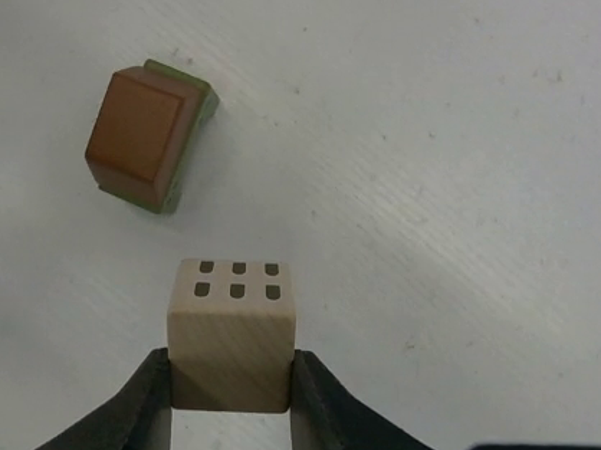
Suppose a robot must pull the brown block at pixel (x=148, y=114), not push it, so it ends up further off-centre in the image. Which side of the brown block at pixel (x=148, y=114) should the gripper hold, right or left?
Answer: left
Which side of the frame, right or left, is free of the brown block at pixel (x=148, y=114)?
Answer: right
Turn the image a quarter turn anticlockwise: which of the plain tan wooden cube at pixel (x=232, y=324) or the brown block at pixel (x=148, y=114) is then nearer the left-hand edge?
Answer: the brown block
